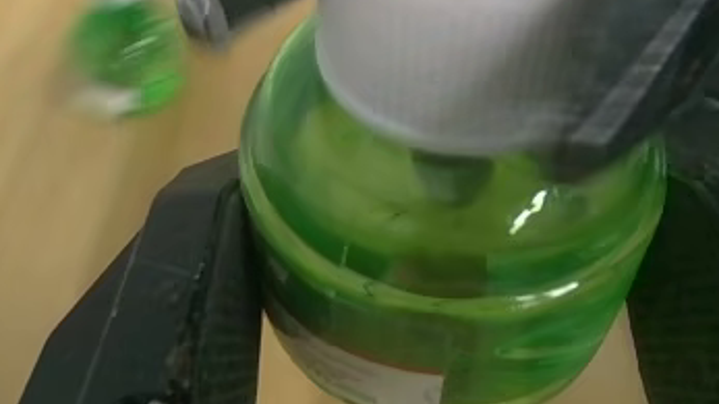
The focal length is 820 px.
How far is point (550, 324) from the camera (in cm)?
7.1
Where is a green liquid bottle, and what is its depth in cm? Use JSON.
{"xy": [440, 289], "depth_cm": 6.7}
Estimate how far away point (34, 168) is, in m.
0.316
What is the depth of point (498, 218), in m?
0.067
